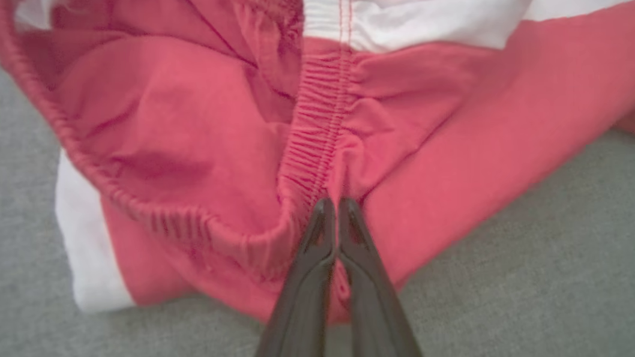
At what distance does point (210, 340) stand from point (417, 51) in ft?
0.417

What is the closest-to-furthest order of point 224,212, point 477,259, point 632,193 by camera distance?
1. point 224,212
2. point 477,259
3. point 632,193

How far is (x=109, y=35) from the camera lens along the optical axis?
0.368ft

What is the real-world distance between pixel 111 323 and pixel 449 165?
0.132m

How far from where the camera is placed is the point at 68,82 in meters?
0.105

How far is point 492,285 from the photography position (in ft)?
0.389

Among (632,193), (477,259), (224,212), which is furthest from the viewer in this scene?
(632,193)

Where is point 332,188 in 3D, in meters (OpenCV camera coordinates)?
(0.005, 0.004, 0.102)

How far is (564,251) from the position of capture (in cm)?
12.8

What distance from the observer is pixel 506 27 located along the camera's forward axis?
10.7 centimetres

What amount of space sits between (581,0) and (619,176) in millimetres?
98

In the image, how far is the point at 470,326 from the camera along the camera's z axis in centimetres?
11.2

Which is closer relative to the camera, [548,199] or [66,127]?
[66,127]

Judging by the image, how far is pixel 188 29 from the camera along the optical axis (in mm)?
116

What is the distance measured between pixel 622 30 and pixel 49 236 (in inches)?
10.40

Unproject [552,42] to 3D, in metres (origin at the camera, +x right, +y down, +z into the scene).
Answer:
(0.112, -0.065, 0.130)

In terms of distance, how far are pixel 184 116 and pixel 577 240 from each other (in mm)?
182

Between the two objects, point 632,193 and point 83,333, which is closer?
point 83,333

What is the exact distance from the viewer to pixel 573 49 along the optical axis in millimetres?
127

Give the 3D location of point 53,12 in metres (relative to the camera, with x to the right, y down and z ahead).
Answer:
(-0.096, -0.061, 0.107)

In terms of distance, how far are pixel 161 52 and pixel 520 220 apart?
0.549ft

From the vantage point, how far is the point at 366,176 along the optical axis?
108 millimetres

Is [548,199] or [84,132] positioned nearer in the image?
[84,132]
